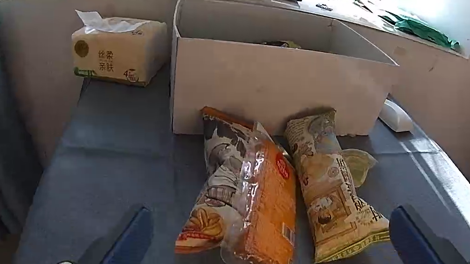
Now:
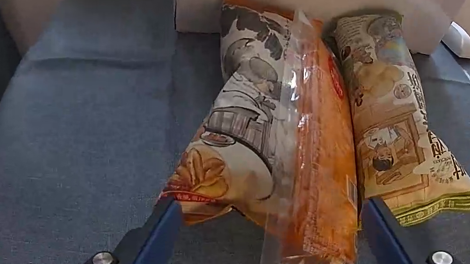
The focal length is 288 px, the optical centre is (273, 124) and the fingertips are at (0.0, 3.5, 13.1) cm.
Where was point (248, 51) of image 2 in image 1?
[227, 152]
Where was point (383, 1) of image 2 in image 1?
[322, 103]
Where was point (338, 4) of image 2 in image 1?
[290, 107]
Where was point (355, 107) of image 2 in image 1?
[303, 186]
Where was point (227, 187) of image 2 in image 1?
[221, 230]
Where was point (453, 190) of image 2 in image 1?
[375, 229]
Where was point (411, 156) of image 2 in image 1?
[342, 212]
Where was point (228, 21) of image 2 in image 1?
[210, 129]
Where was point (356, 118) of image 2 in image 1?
[305, 193]
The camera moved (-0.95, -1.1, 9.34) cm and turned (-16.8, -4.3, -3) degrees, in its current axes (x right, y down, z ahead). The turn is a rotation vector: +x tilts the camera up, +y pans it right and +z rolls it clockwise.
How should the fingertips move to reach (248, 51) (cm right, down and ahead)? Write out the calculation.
Match in image 1: (227, 152)
Lens distortion: too large to triangulate
Depth by eye: about 15.2 cm
Right of the camera: about -1.4 cm
Down from the camera: about -4.0 cm
Offset = (right, down, depth) - fingertips = (-1.4, -4.0, 15.2) - (0.0, 3.5, 13.1) = (-1.4, -7.5, 2.1) cm
Would the fingertips close on that exact spot? no
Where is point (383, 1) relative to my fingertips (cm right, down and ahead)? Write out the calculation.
Match in image 1: (322, 103)
Lens distortion: too large to triangulate
Depth by eye: about 22.9 cm
Right of the camera: about 10.0 cm
Down from the camera: about -11.2 cm
Offset = (right, down, depth) - fingertips = (10.0, -11.2, 22.9) - (0.0, 3.5, 13.1) = (10.0, -14.7, 9.8) cm
Would the fingertips close on that exact spot? no
